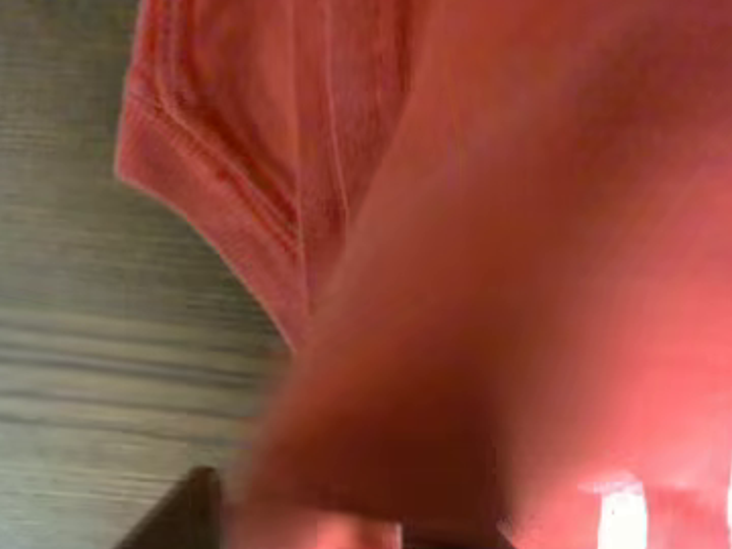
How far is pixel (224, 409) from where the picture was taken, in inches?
7.1

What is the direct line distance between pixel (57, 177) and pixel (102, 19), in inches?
1.6

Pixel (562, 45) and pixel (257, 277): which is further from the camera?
pixel (257, 277)

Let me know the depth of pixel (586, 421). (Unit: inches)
6.4

